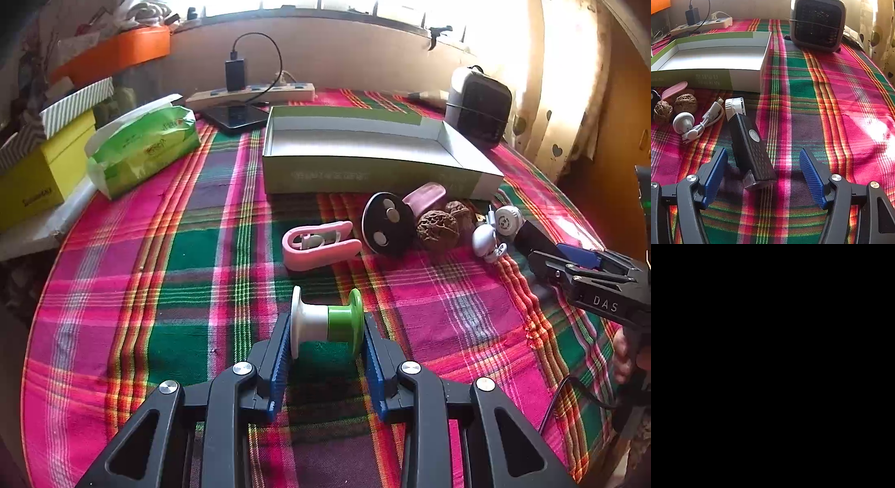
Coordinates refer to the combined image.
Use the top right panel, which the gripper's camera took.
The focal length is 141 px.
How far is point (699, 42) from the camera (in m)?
0.274
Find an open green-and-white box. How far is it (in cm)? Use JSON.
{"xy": [708, 61], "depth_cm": 24.0}
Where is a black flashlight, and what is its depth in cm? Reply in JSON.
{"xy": [751, 143], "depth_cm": 10.8}
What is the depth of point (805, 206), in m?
0.096
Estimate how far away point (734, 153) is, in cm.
11.6
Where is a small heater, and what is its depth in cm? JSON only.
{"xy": [818, 21], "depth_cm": 22.2}
